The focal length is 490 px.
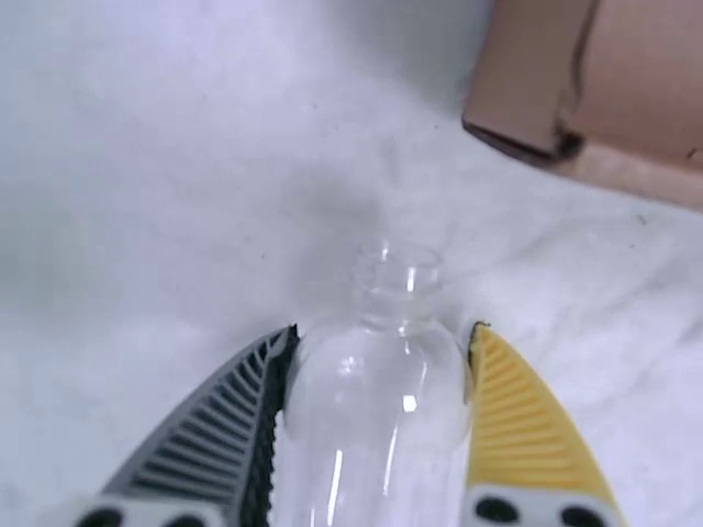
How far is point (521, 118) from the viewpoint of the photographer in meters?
0.07

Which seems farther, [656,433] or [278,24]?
[656,433]

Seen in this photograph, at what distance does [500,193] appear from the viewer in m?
0.12

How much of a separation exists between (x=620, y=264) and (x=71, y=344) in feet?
0.46

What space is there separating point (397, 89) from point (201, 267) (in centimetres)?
6.3

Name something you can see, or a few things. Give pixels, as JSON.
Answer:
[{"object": "cardboard box", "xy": [593, 88]}, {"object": "clear uncapped bottle", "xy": [378, 372]}]

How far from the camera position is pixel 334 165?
11.5 cm

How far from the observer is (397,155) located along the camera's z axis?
0.375 feet

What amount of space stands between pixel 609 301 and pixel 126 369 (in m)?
0.13

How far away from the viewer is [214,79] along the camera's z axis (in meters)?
0.11

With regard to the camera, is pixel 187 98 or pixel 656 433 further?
pixel 656 433

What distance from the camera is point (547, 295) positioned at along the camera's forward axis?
0.415ft

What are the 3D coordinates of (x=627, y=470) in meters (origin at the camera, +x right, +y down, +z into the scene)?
(0.080, 0.060, 0.145)

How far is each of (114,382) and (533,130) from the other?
122 mm

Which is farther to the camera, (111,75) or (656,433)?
(656,433)

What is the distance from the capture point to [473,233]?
0.12m

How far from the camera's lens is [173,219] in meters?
0.12

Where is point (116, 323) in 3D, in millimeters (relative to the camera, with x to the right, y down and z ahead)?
(-61, 15, 128)
